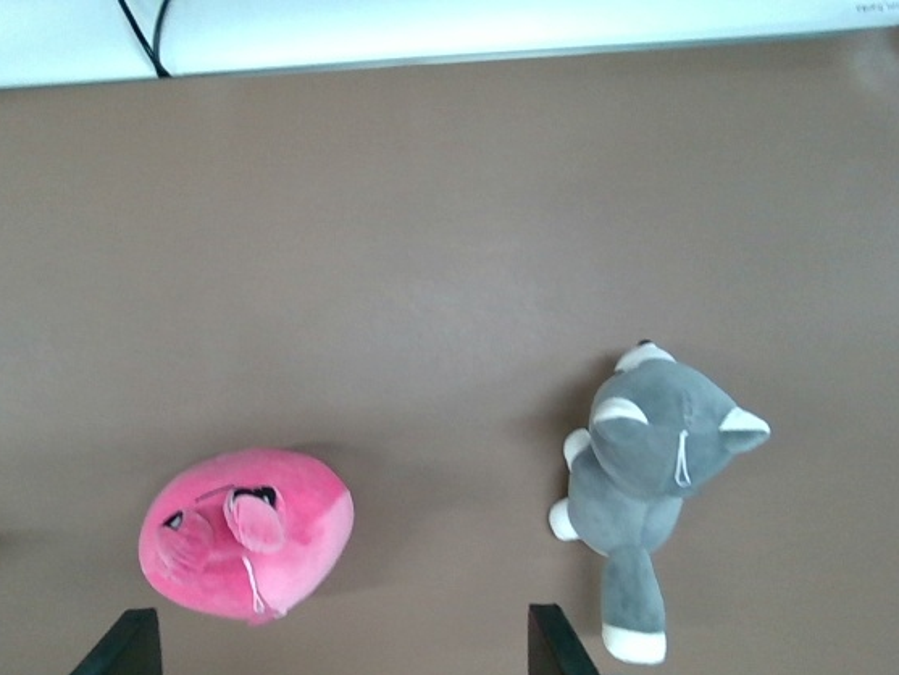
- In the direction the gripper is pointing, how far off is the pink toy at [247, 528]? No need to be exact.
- 0.28 m
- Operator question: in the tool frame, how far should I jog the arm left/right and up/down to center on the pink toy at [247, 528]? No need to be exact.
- 0.09 m to the left, then 0.07 m down
